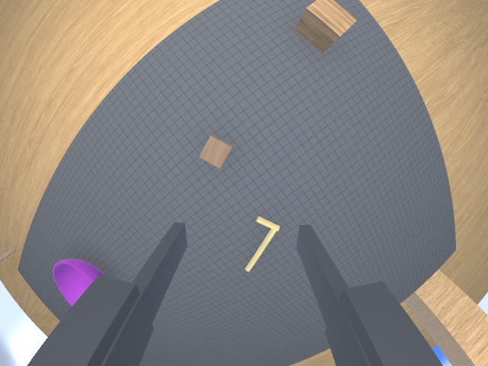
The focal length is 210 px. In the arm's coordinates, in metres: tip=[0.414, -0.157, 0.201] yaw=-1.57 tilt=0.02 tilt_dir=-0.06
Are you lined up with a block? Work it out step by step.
Block: at (216, 151)
Spot straight below the gripper: (243, 185)
Gap right in the image ≈ -0.028 m
Gap up in the image ≈ 0.042 m
Image right, in the arm's axes = (cos(yaw), sin(yaw)) = (cos(-1.57), sin(-1.57)) = (0.001, -1.000)
Image up, in the arm's axes = (-sin(yaw), cos(yaw)) = (1.000, 0.001)
Move = gap right * image right + gap up * image up = -0.028 * (0.001, -1.000) + 0.042 * (1.000, 0.001) = (0.042, 0.028) m
Goal = tip + move = (0.414, -0.157) + (0.042, 0.028) = (0.456, -0.129) m
Distance to move = sqrt(0.042^2 + 0.028^2) = 0.050 m
Lined up (within 0.02 m)? 0.050 >= 0.02, so no
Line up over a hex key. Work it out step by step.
Hex key: at (264, 242)
Spot straight below the gripper: (243, 185)
Gap right in the image ≈ 0.027 m
Gap up in the image ≈ -0.071 m
Image right, in the arm's axes = (cos(yaw), sin(yaw)) = (cos(-1.57), sin(-1.57)) = (0.001, -1.000)
Image up, in the arm's axes = (-sin(yaw), cos(yaw)) = (1.000, 0.001)
Move = gap right * image right + gap up * image up = 0.027 * (0.001, -1.000) + (-0.071) * (1.000, 0.001) = (-0.071, -0.027) m
Goal = tip + move = (0.414, -0.157) + (-0.071, -0.027) = (0.343, -0.184) m
Distance to move = sqrt((-0.071)^2 + (-0.027)^2) = 0.076 m
Lined up before moving (within 0.02 m)? 0.076 >= 0.02, so no
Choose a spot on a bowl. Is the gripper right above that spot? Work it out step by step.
Bowl: at (74, 278)
Spot straight below the gripper: (243, 185)
Gap right in the image ≈ -0.318 m
Gap up in the image ≈ -0.185 m
Image right, in the arm's axes = (cos(yaw), sin(yaw)) = (cos(-1.57), sin(-1.57)) = (0.001, -1.000)
Image up, in the arm's axes = (-sin(yaw), cos(yaw)) = (1.000, 0.001)
Move = gap right * image right + gap up * image up = -0.318 * (0.001, -1.000) + (-0.185) * (1.000, 0.001) = (-0.185, 0.318) m
Goal = tip + move = (0.414, -0.157) + (-0.185, 0.318) = (0.229, 0.161) m
Distance to move = sqrt((-0.185)^2 + 0.318^2) = 0.368 m
Lined up (within 0.02 m)? 0.368 >= 0.02, so no
